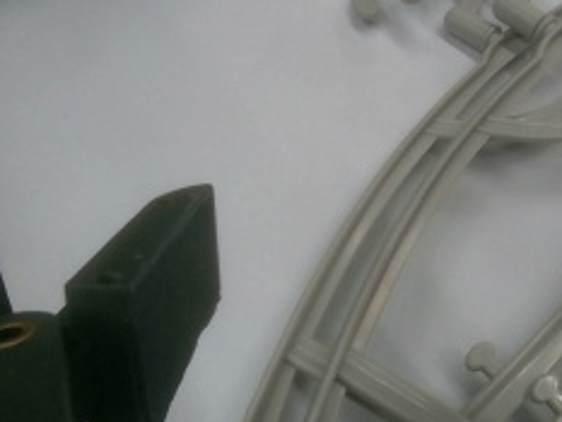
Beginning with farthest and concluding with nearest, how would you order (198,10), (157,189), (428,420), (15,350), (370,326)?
1. (198,10)
2. (157,189)
3. (370,326)
4. (428,420)
5. (15,350)

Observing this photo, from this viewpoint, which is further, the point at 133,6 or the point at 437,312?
the point at 133,6

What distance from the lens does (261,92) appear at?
9.57 inches

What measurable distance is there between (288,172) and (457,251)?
76mm

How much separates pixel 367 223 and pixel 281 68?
94 millimetres

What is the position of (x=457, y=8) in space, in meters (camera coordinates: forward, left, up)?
(0.241, -0.085, 0.098)

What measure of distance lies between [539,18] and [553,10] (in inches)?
1.14

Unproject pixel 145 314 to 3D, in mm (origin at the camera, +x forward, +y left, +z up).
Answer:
(73, 17, -14)

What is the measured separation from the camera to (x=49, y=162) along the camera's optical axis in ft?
0.799

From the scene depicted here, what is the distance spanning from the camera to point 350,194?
0.685 feet

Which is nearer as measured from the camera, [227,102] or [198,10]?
[227,102]

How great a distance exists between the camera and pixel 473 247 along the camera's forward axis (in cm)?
18.8

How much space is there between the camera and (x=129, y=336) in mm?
71

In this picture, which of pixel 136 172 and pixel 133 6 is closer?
pixel 136 172

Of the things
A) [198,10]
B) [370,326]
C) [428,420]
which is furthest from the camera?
[198,10]

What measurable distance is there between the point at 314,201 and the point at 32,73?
16.5 cm

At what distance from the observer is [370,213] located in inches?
7.87

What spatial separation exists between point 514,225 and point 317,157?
8.4cm

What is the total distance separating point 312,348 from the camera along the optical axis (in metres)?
0.177

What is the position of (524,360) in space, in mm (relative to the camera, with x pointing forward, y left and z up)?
(157, -75, -46)

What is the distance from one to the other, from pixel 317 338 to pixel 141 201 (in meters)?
0.095

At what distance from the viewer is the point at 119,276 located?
2.82 inches

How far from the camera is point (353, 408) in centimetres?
16.9
